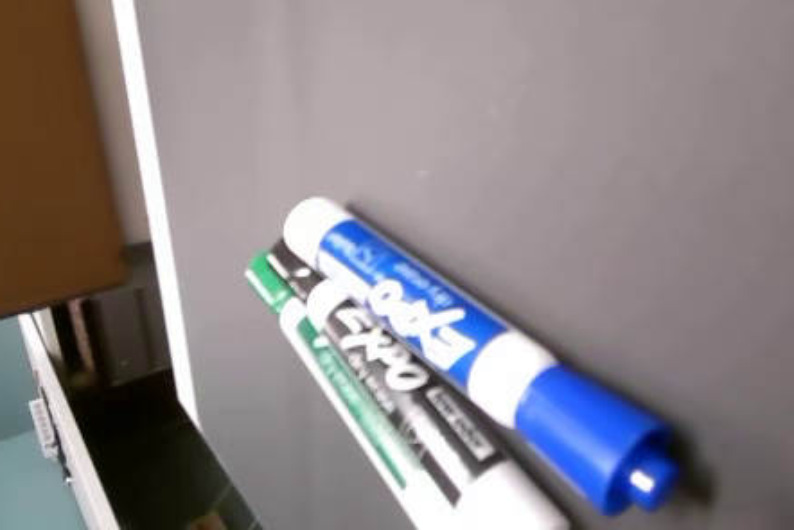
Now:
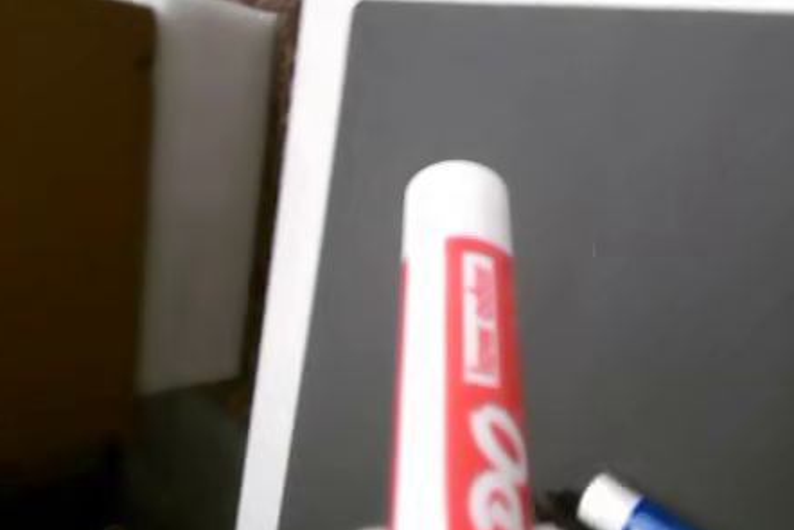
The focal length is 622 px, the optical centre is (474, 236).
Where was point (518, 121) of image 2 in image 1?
out of view
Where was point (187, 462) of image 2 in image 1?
hidden
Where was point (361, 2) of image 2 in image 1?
out of view
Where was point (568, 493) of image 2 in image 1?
hidden
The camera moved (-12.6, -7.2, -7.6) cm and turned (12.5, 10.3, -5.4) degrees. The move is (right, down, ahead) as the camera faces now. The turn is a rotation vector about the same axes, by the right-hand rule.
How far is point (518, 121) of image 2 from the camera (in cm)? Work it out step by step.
In image 1: out of view, so can't triangulate
Estimated depth ~ 27.3 cm
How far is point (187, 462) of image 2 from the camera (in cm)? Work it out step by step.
In image 1: hidden, so can't triangulate
Estimated depth ~ 223.5 cm
